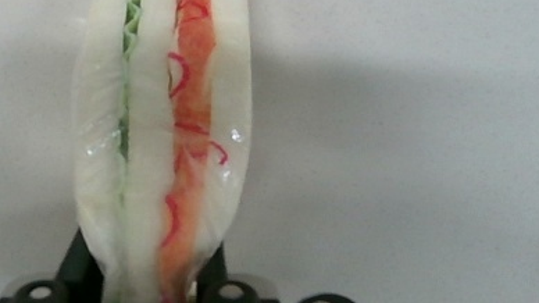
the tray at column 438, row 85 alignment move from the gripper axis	10.9 centimetres to the right, then 4.0 centimetres up
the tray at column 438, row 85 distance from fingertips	12.8 centimetres
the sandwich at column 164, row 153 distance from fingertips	4.3 centimetres
